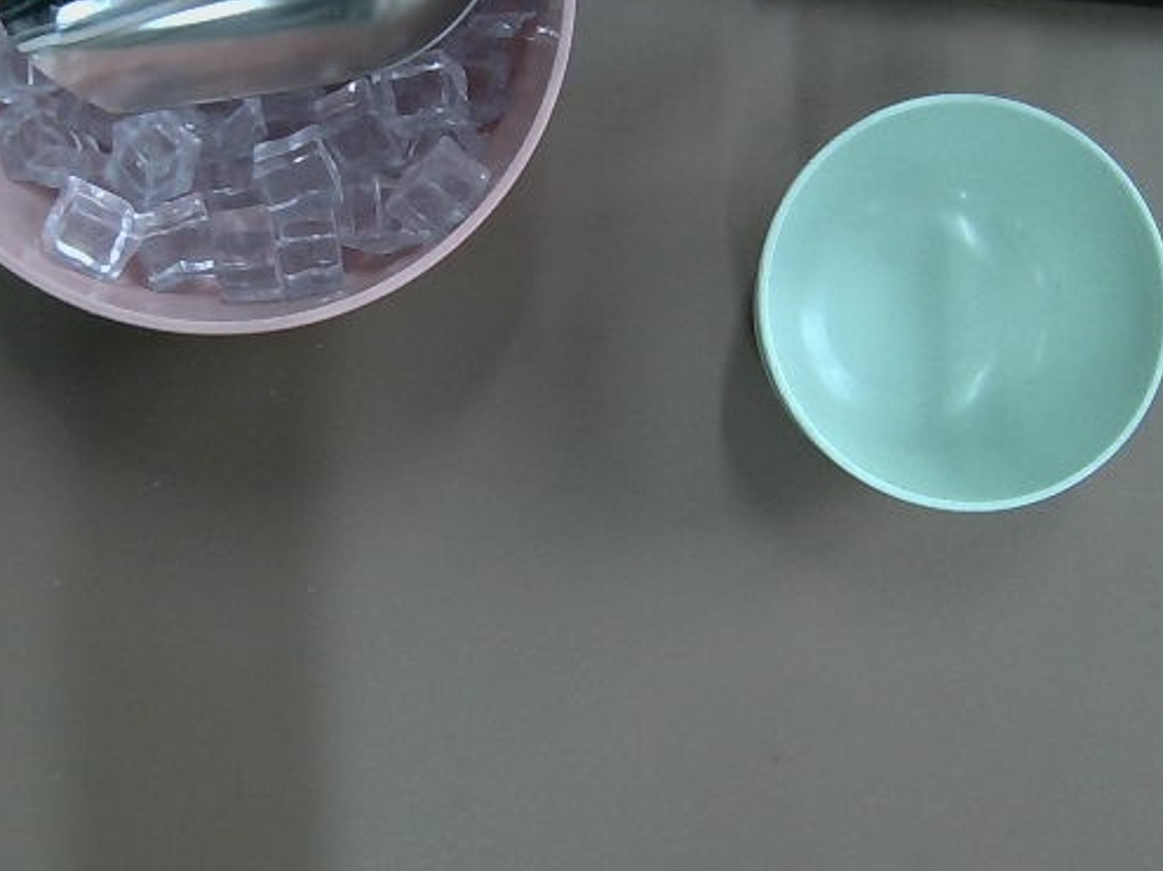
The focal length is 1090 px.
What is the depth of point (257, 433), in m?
0.39
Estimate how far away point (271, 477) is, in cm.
39.0
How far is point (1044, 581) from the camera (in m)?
0.40
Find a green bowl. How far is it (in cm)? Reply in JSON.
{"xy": [964, 296], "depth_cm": 39.5}
